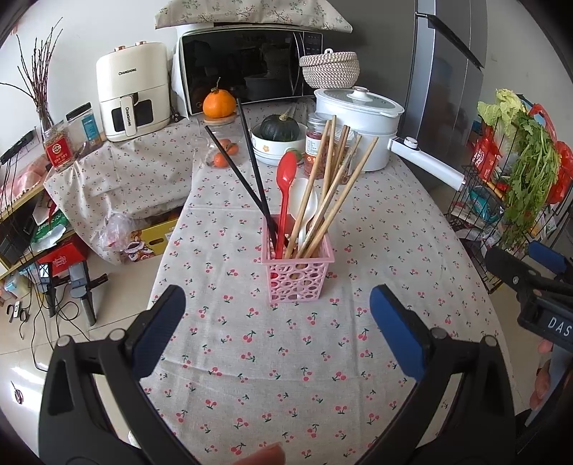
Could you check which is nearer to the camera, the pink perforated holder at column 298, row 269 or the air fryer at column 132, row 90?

The pink perforated holder.

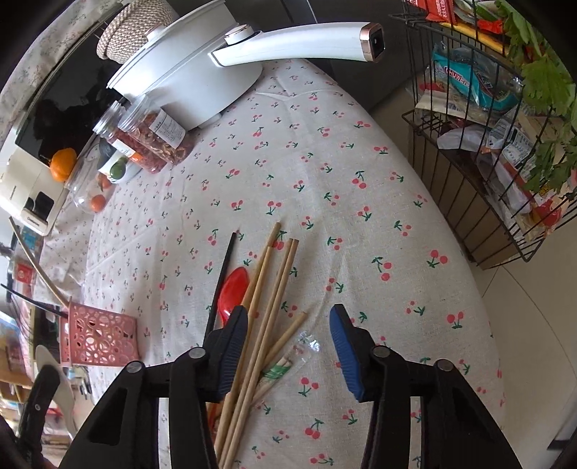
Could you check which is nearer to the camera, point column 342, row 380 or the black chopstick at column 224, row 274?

Point column 342, row 380.

